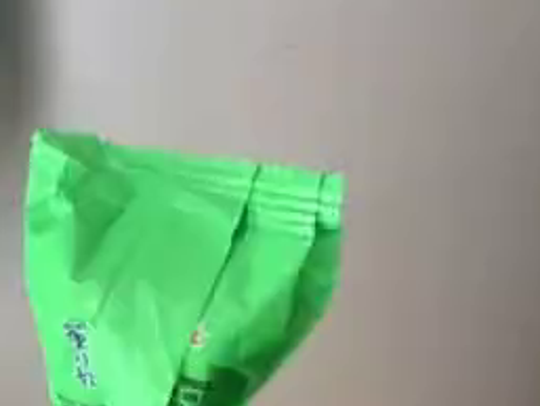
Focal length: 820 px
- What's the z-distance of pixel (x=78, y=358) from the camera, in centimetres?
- The camera is 13.7 cm from pixel (x=78, y=358).
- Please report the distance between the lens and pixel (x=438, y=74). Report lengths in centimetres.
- Roughly 29.5 cm.
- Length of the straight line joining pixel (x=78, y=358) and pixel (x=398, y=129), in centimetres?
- About 19.7 cm apart.
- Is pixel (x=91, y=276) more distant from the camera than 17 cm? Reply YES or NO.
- NO
